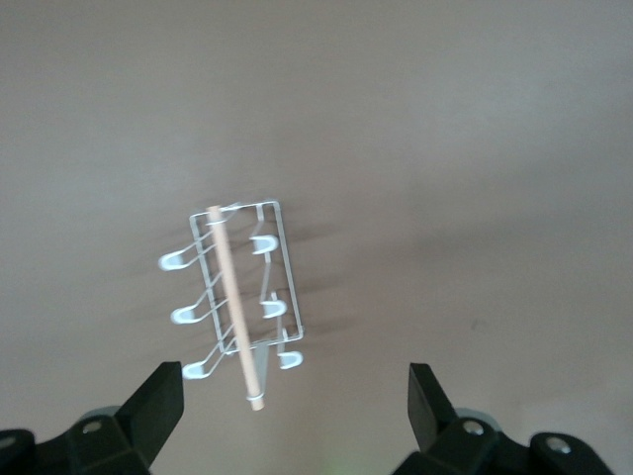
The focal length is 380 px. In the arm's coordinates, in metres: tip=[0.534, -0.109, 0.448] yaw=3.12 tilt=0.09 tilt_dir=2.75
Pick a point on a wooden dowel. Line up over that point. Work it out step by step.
Wooden dowel: pixel (221, 239)
Going straight down, the gripper lands at: (290, 247)
Gap right in the image ≈ -0.077 m
Gap up in the image ≈ 0.034 m
Image right, in the arm's axes = (cos(yaw), sin(yaw)) = (cos(3.12), sin(3.12)) = (-1.000, 0.022)
Image up, in the arm's axes = (-sin(yaw), cos(yaw)) = (-0.022, -1.000)
Move = gap right · image right + gap up · image up = -0.077 · (-1.000, 0.022) + 0.034 · (-0.022, -1.000) = (0.076, -0.036) m
New position = tip + move = (0.534, -0.109) + (0.076, -0.036) = (0.610, -0.145) m
Distance to move = √(0.076² + (-0.036)²) = 0.084 m
Lined up to begin with (within 0.02 m)? 0.084 ≥ 0.02, so no
